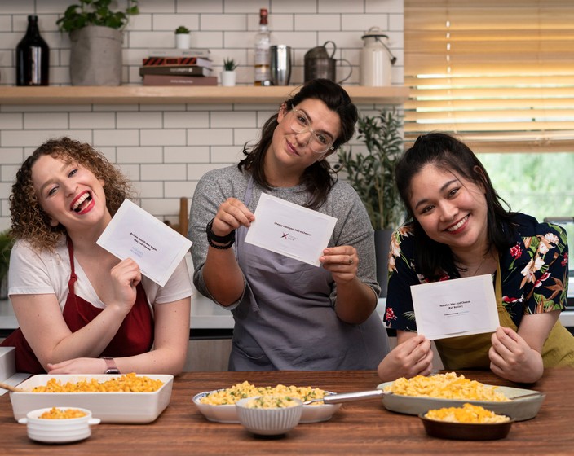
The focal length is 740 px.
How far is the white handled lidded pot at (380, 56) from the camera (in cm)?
368.2
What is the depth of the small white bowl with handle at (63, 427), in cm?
134.4
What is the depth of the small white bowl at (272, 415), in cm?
136.8
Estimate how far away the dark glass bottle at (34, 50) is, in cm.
374.0
